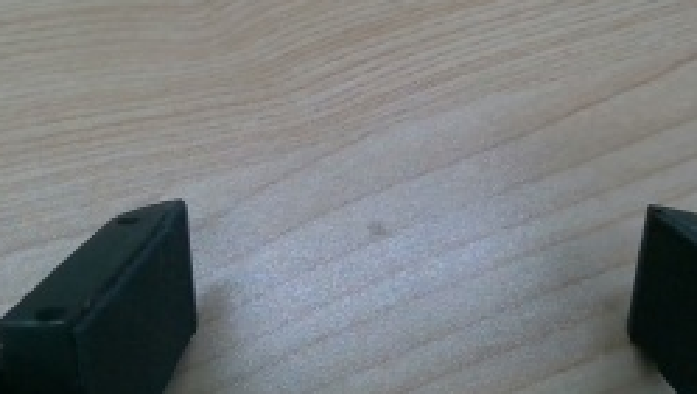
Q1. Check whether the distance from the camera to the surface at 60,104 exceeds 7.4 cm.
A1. Yes

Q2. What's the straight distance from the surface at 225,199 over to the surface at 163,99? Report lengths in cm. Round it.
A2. 3

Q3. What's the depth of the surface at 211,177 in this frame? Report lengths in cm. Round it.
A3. 12

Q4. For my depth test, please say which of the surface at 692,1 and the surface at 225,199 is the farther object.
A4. surface at 692,1

